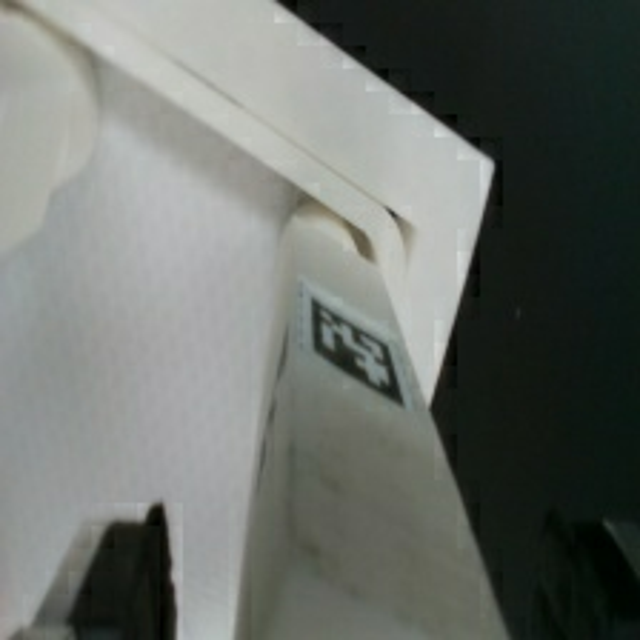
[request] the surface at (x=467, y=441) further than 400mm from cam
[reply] nope
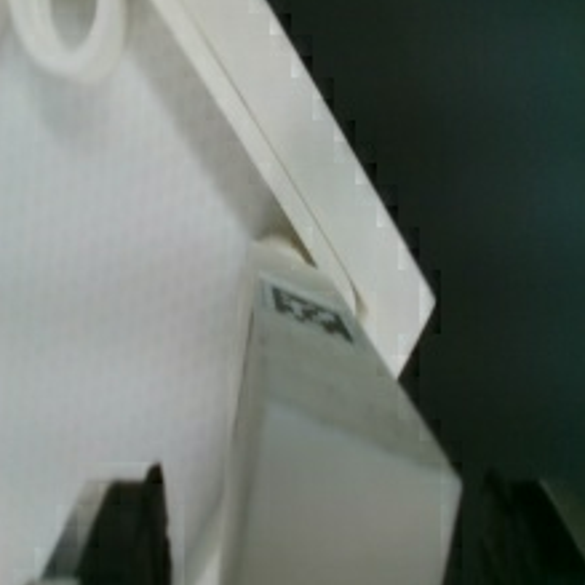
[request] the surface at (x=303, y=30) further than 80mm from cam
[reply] yep
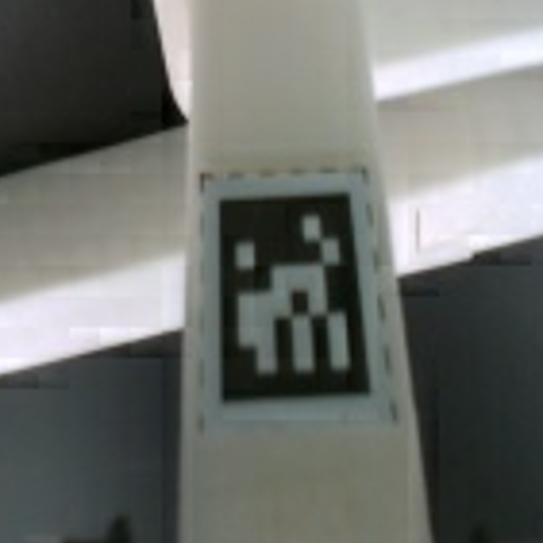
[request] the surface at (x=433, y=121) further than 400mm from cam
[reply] nope
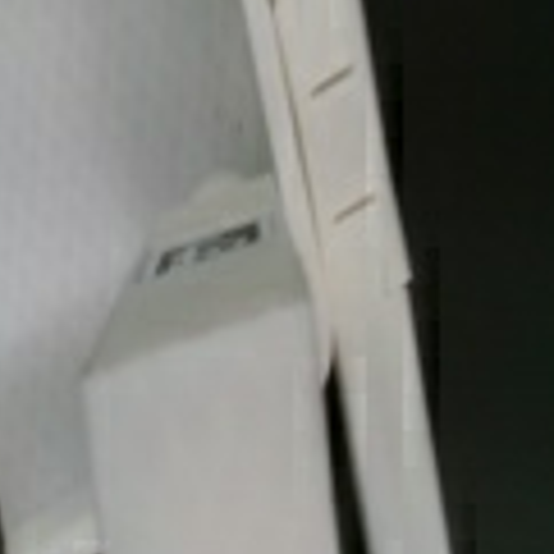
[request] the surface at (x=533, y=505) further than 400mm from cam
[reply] nope
